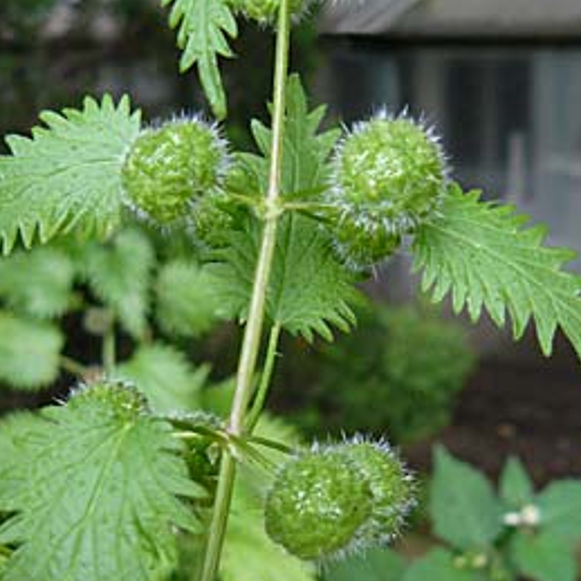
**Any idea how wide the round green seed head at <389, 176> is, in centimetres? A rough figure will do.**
1 centimeter.

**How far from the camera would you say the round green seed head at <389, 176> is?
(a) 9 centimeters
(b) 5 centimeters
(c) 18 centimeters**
(c)

